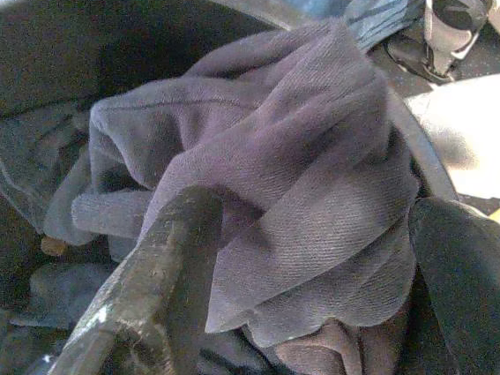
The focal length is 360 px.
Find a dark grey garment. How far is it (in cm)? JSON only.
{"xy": [275, 122], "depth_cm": 10.6}
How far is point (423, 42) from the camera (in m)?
0.842
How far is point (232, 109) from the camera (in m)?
0.123
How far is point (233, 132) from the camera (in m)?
0.113
